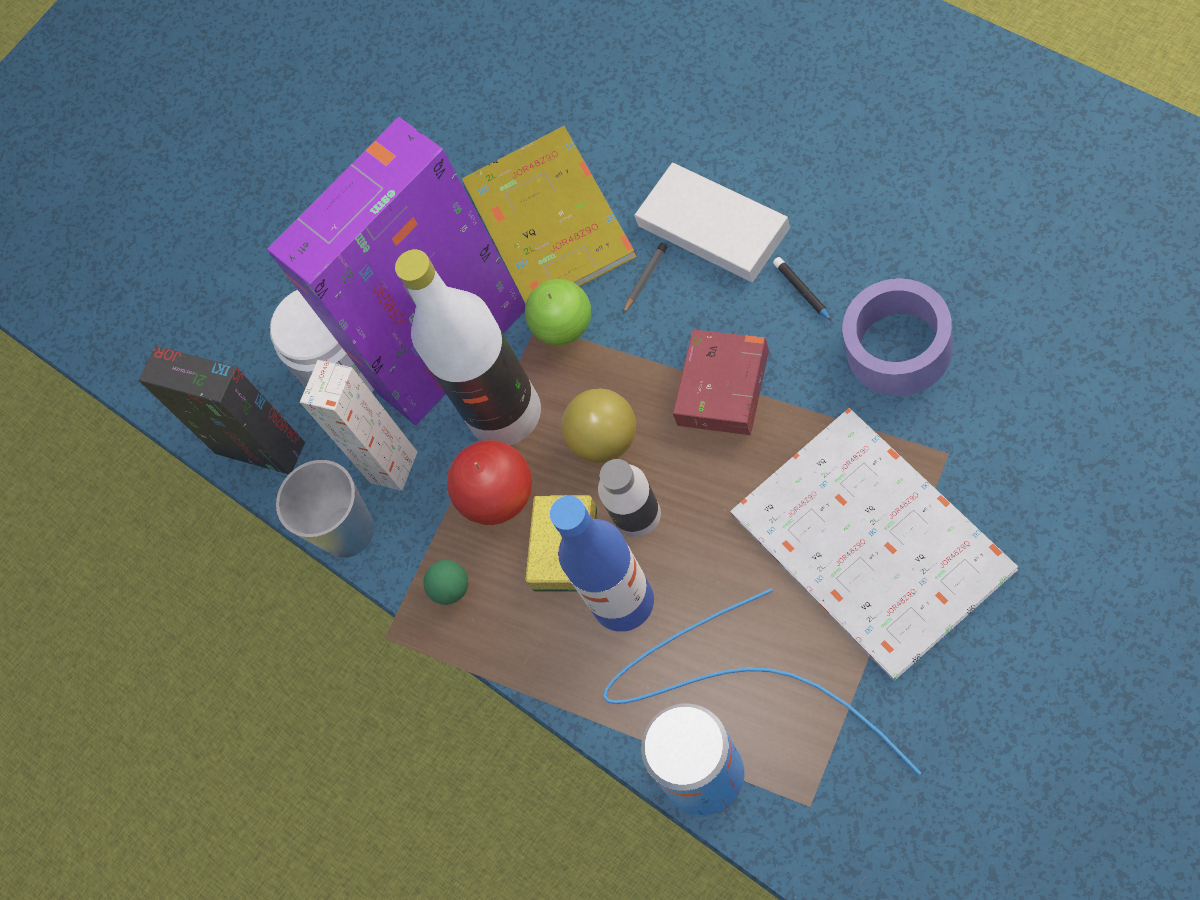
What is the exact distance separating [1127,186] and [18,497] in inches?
65.96

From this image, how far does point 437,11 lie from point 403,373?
0.51 metres

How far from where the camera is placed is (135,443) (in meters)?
2.54

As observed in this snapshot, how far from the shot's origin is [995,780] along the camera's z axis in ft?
4.82

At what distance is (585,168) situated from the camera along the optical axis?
1794mm

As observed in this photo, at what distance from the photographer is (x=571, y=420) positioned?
1620mm

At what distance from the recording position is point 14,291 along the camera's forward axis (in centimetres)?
190.6

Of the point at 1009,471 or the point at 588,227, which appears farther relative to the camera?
the point at 588,227

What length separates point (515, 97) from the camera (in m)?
1.87

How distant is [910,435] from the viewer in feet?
5.29

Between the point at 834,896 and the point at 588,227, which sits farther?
the point at 588,227

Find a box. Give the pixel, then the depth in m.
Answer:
(222, 409), 1.597 m

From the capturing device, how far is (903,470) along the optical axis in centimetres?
158.8

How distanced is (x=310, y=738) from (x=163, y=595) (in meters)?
0.32

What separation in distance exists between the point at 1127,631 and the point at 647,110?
742 mm

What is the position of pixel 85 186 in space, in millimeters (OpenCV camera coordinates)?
(-587, -301, 1945)

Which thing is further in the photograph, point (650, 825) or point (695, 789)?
point (650, 825)

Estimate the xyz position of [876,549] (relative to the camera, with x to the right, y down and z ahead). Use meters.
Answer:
(0.254, 0.091, 1.563)
